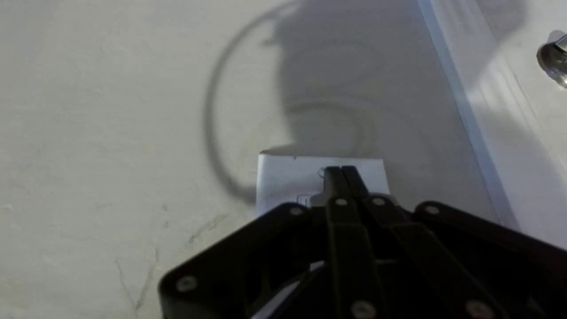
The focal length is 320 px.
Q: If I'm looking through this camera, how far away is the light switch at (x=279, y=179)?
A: roughly 19.4 cm
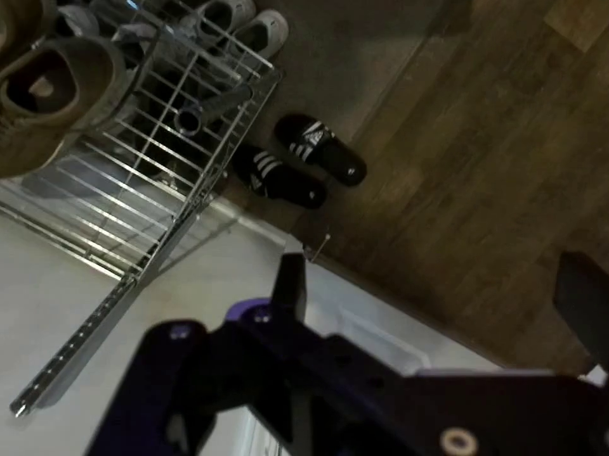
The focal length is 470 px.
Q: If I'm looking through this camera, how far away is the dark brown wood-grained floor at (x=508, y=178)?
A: roughly 134.2 cm
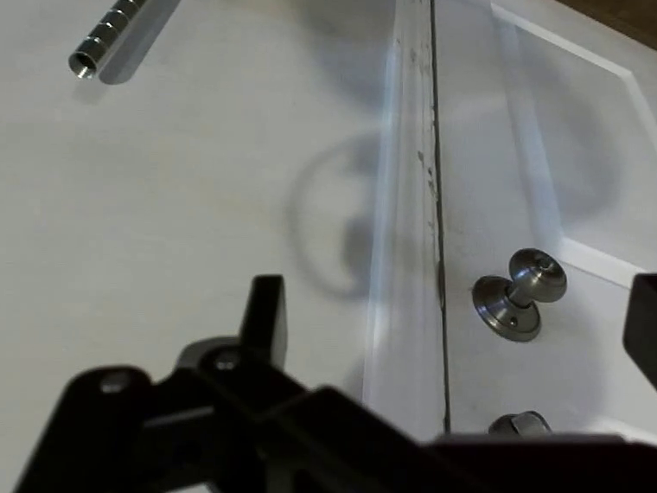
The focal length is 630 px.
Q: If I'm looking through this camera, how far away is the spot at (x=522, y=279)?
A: roughly 52.3 cm
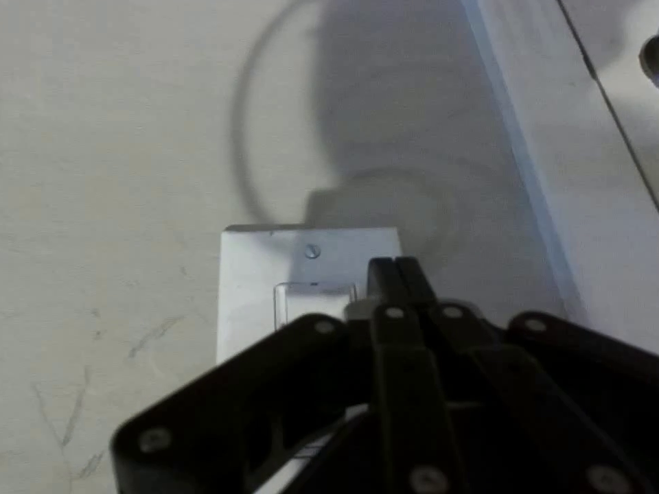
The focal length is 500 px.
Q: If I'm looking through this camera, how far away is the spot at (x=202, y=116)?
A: roughly 25.7 cm
